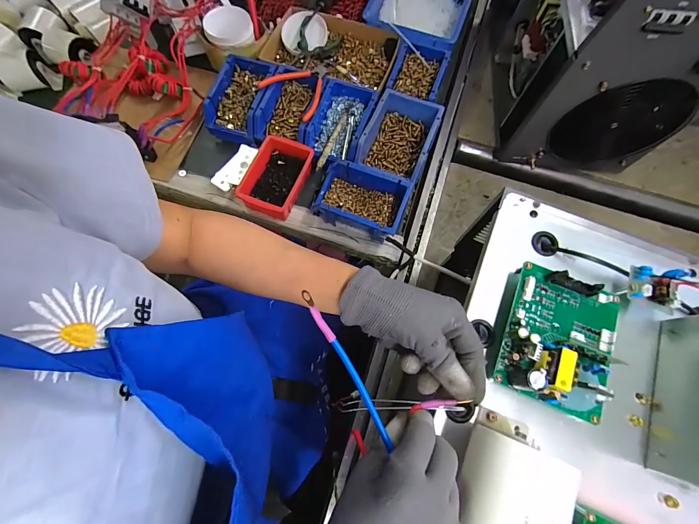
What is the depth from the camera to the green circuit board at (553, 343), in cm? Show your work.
Opposite edges: (601, 284), (563, 412)
True size across the view ≈ 12.6 cm
Size in pixels = √((601 - 563)² + (412 - 284)²) = 134 px
Focal length ≈ 320 px
Distance from the camera = focal length × true size / size in pixels = 320 × 12.6 / 134 = 30.1 cm
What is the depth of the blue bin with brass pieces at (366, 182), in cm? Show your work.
Opposite edges: (321, 185), (403, 215)
True size across the view ≈ 16.0 cm
Size in pixels = √((403 - 321)² + (215 - 185)²) = 87 px
Distance from the camera = focal length × true size / size in pixels = 320 × 16.0 / 87 = 58.9 cm
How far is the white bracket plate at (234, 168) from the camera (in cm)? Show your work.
Opposite edges: (255, 148), (219, 189)
True size across the view ≈ 10.7 cm
Size in pixels = √((255 - 219)² + (189 - 148)²) = 55 px
Distance from the camera = focal length × true size / size in pixels = 320 × 10.7 / 55 = 62.3 cm
